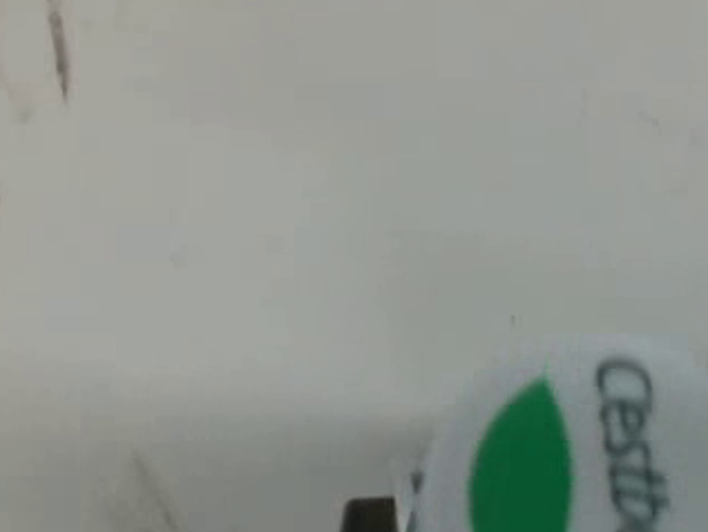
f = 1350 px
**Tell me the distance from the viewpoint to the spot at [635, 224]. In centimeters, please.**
The distance from the camera to the spot at [635, 224] is 33.0 cm.

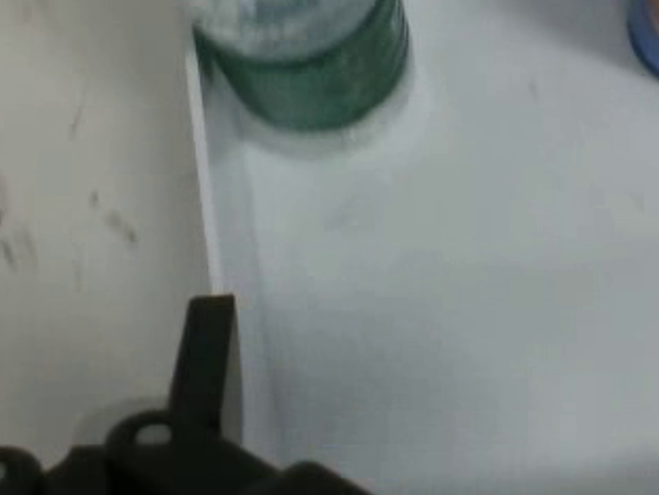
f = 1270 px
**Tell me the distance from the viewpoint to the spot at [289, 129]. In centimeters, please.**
The distance from the camera to the spot at [289, 129] is 40.9 cm.

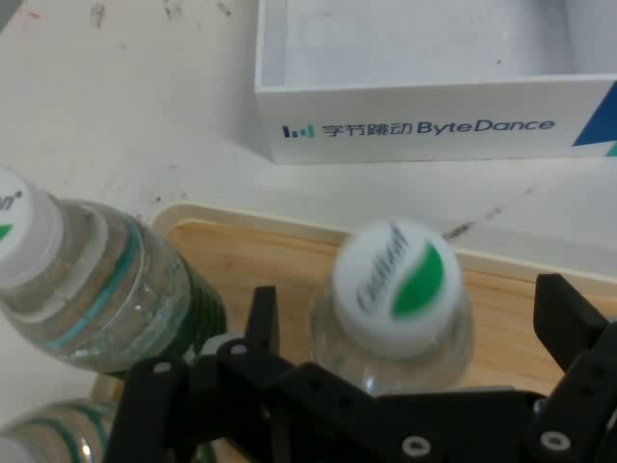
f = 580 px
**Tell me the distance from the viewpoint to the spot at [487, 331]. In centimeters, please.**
The distance from the camera to the spot at [487, 331] is 32.5 cm.

